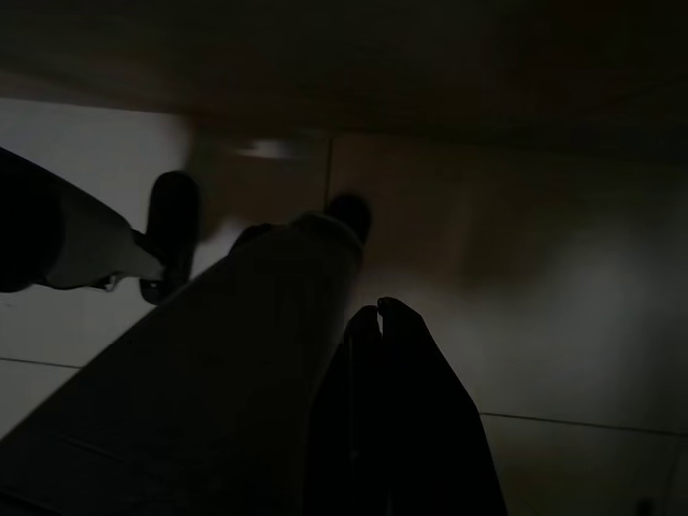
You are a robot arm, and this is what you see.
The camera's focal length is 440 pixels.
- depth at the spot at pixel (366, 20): 168 millimetres
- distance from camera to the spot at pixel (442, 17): 157 millimetres
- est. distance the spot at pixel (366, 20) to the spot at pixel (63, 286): 330 millimetres
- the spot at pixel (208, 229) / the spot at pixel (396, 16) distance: 495 millimetres
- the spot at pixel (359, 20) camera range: 169 millimetres
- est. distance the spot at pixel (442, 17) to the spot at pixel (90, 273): 366 millimetres
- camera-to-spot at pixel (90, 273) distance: 389 millimetres
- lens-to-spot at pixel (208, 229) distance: 607 millimetres
